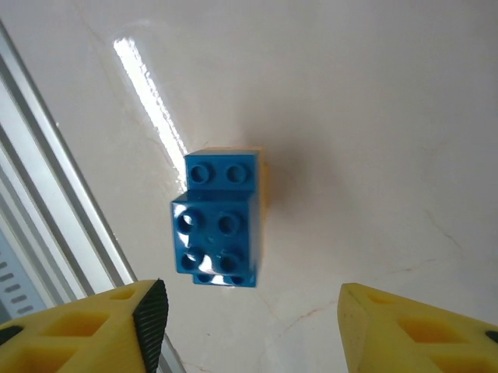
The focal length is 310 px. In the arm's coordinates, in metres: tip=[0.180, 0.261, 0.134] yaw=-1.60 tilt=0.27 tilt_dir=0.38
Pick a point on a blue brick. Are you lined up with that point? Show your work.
Blue brick: pixel (213, 170)
Spot straight below the gripper: (261, 246)
Offset right in the picture ≈ -0.023 m
Offset up in the picture ≈ 0.031 m
Picture right, in the arm's axes = (cos(yaw), sin(yaw)) = (cos(-1.60), sin(-1.60)) = (-0.029, -1.000)
Picture up, in the arm's axes = (-sin(yaw), cos(yaw)) = (1.000, -0.029)
Move = offset right × picture right + offset up × picture up = -0.023 × (-0.029, -1.000) + 0.031 × (1.000, -0.029) = (0.032, 0.022) m
New position = tip + move = (0.180, 0.261) + (0.032, 0.022) = (0.212, 0.283) m
Length of the move = √(0.032² + 0.022²) = 0.039 m
Lined up (within 0.02 m)? 0.039 ≥ 0.02, so no
